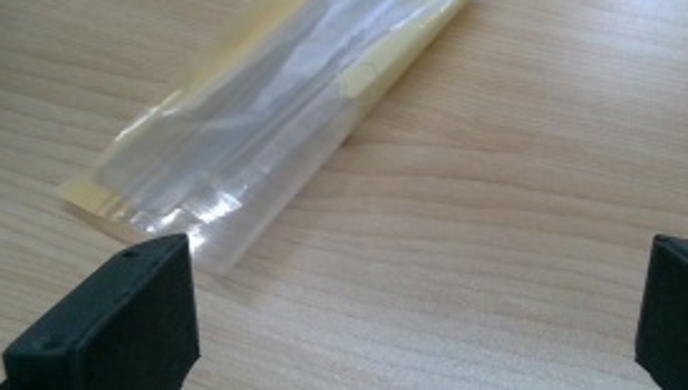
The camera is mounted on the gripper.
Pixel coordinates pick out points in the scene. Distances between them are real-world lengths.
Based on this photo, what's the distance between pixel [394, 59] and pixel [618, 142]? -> 3.1 inches
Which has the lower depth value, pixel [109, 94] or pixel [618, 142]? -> pixel [618, 142]
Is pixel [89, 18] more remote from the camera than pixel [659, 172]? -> yep
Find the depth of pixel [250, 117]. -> 7.9 inches
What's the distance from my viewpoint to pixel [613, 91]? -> 7.5 inches
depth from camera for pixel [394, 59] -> 7.5 inches
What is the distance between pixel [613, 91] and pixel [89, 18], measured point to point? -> 8.7 inches
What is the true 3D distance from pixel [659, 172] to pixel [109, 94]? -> 7.9 inches
